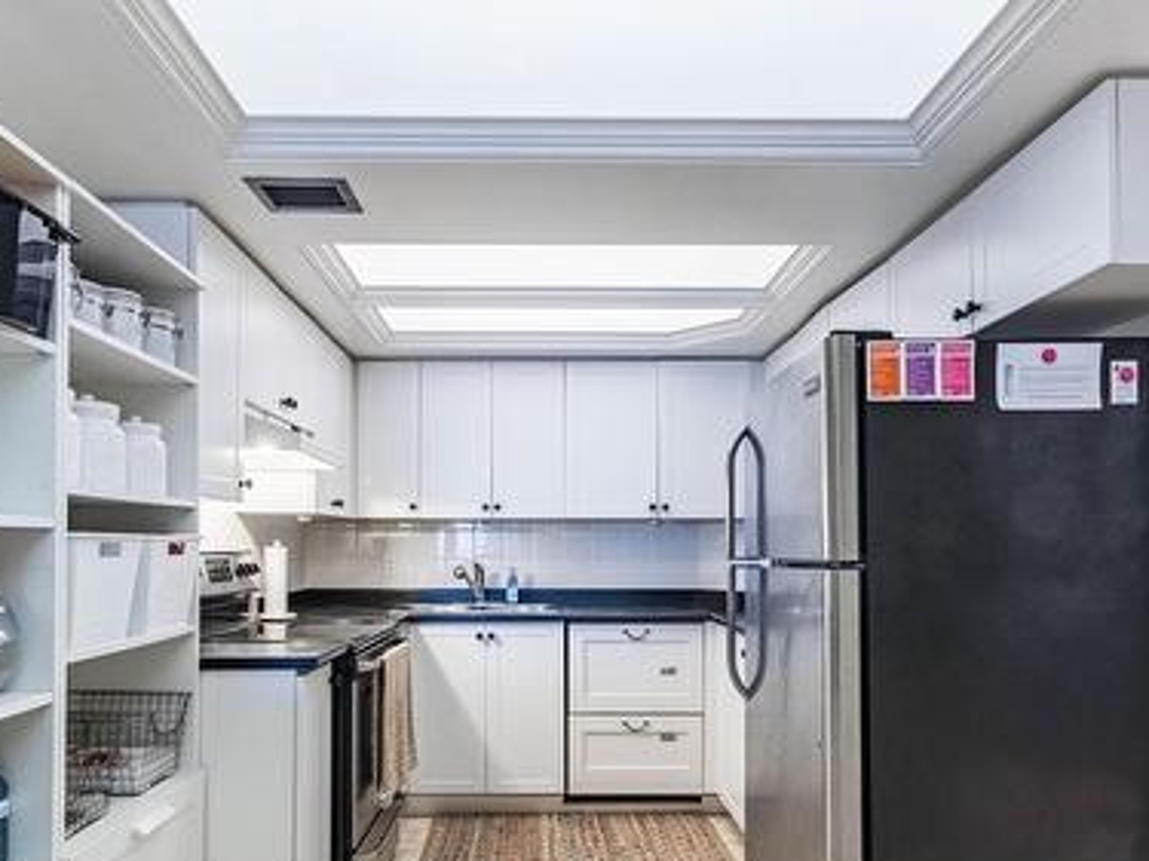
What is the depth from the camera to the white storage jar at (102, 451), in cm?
173.3
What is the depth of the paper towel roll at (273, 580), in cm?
343.4
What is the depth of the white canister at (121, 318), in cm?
188.2
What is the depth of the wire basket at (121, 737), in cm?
201.8
